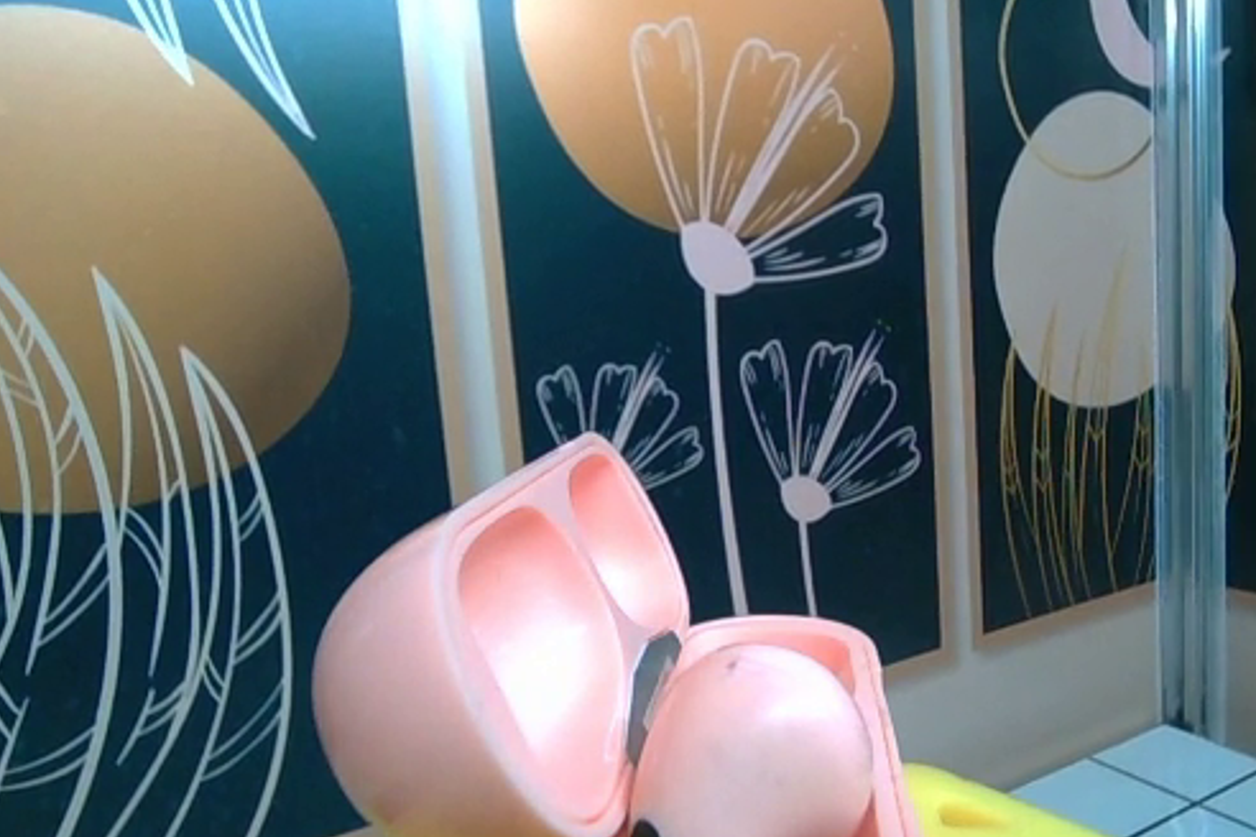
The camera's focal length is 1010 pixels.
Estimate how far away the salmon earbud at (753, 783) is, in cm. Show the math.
Physical size ≈ 1.6 cm
Edge pixels: (634, 783), (871, 783)
Apparent size = 871 - 634 = 237 px
Depth = focal length · physical size / apparent size = 1010 · 1.6 / 237 = 6.8 cm
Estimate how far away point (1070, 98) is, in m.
0.782
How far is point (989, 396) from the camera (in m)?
0.764
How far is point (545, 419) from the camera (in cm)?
58.3
